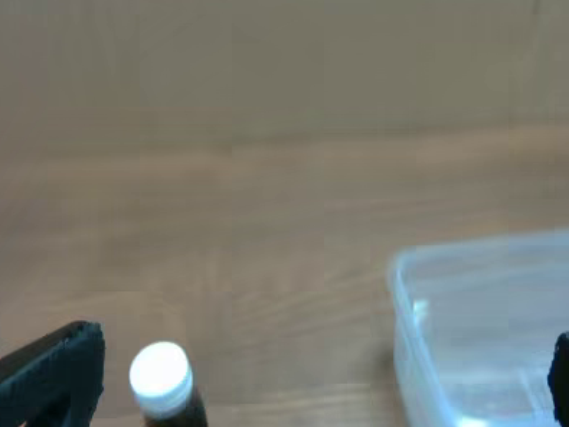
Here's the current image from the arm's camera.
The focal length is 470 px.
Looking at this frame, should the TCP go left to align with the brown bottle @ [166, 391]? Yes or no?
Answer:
yes
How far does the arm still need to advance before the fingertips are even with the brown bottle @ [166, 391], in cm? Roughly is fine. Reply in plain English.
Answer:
In the pointing direction, the distance still to close between the jaws and the brown bottle @ [166, 391] is 9 centimeters.
